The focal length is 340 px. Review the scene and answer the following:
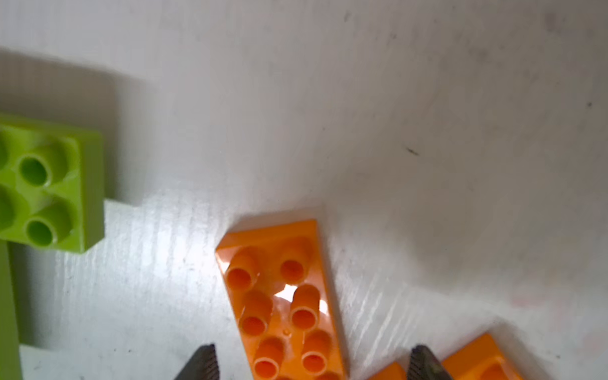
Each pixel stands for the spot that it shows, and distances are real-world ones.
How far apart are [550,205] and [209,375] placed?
0.385ft

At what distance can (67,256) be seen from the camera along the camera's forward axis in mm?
123

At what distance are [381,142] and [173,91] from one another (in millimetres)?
67

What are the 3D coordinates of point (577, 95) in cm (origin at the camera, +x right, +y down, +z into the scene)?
(8.3, -2.7, 10.0)

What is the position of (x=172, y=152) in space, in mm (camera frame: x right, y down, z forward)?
(-43, -11, 109)

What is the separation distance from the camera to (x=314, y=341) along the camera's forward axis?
11.2 centimetres

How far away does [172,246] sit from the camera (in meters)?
0.120

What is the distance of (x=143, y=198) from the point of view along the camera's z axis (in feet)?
0.376

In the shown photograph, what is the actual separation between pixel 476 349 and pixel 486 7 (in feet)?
0.342

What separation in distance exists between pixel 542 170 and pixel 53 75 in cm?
15.6

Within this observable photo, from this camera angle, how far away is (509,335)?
0.126 m

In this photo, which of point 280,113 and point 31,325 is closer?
point 280,113

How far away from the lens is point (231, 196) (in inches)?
4.46

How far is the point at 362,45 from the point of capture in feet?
0.320

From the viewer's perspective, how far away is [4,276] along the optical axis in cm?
11.1

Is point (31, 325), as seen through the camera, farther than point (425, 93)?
Yes
